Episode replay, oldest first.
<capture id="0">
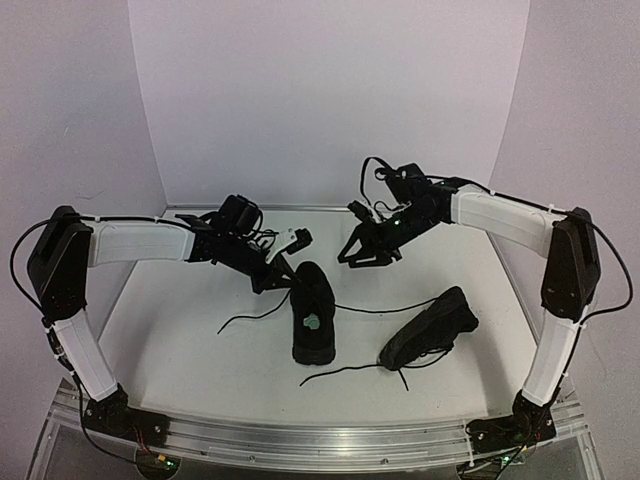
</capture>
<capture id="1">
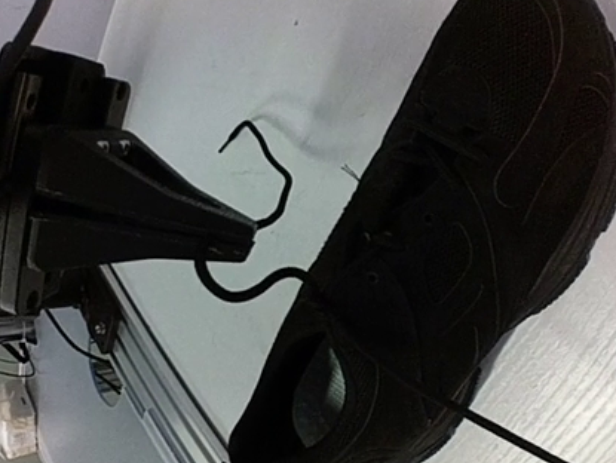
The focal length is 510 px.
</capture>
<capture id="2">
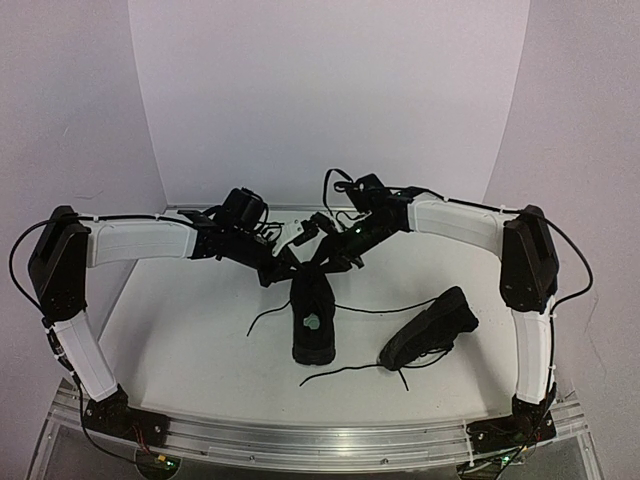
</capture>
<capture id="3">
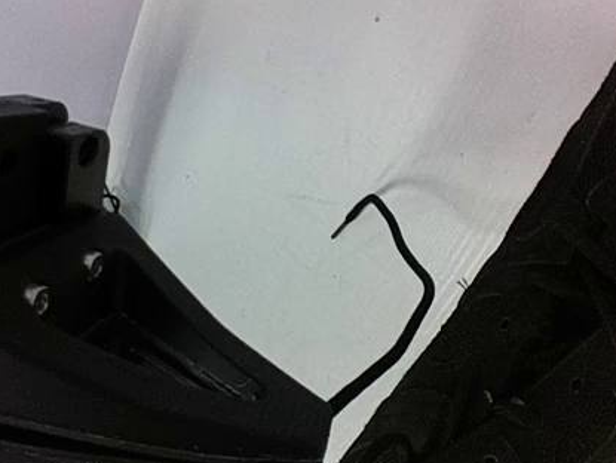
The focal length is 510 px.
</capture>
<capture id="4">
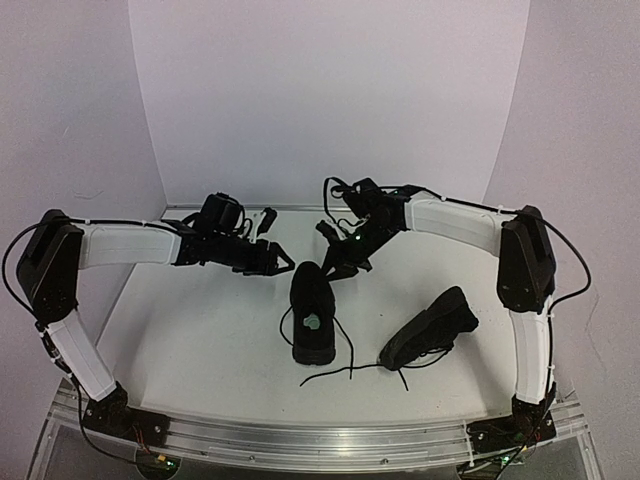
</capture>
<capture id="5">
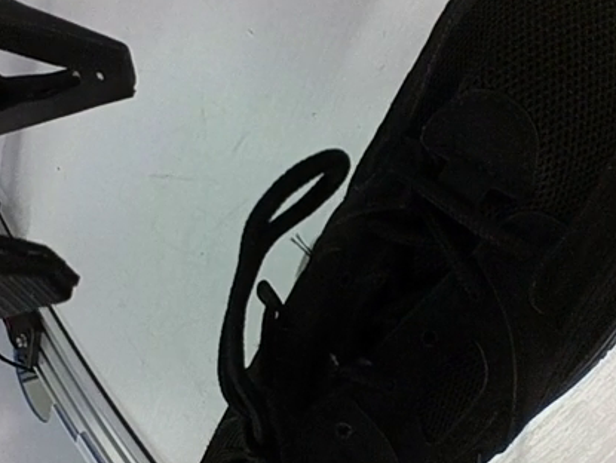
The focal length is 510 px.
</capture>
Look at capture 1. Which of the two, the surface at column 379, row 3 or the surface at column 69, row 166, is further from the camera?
the surface at column 379, row 3
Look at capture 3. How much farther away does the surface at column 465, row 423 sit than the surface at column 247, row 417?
0.038 meters more distance.
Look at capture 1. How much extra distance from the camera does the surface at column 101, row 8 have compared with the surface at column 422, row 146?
Looks like 0.379 meters.
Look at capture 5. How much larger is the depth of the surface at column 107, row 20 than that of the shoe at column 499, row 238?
By about 0.217 meters.
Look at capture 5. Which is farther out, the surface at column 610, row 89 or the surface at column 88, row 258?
It would be the surface at column 88, row 258.
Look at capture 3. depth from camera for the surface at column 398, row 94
Its depth is about 0.260 meters.
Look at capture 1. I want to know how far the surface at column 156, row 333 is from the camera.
The surface at column 156, row 333 sits about 0.494 meters away.
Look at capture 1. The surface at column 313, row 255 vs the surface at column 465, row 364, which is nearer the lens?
The surface at column 465, row 364 is in front.
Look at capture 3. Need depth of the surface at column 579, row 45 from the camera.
0.184 meters, roughly.
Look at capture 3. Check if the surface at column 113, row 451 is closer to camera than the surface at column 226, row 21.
Yes
